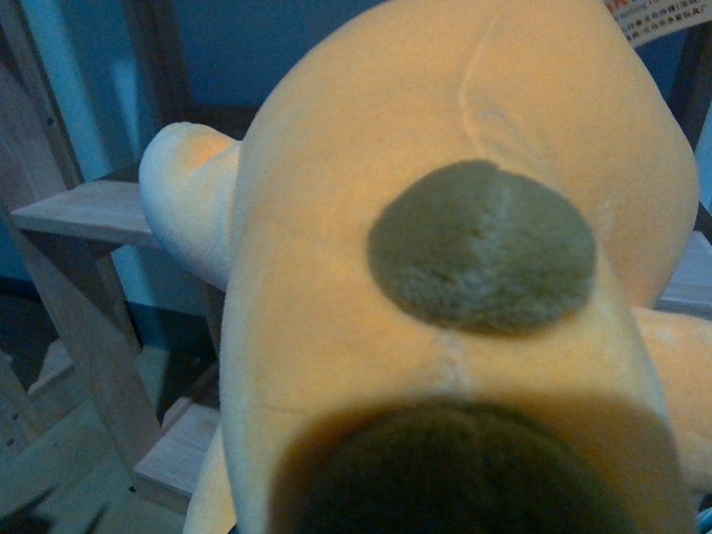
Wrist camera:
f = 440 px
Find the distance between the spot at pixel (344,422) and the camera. Looks like 65 mm.
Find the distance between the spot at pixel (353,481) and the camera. Looks like 63 mm.
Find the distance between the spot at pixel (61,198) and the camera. Looks like 500 mm.
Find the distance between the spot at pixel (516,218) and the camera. Looks like 67 mm.
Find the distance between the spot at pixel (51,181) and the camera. Looks like 506 mm.
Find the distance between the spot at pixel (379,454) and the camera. Looks like 62 mm.
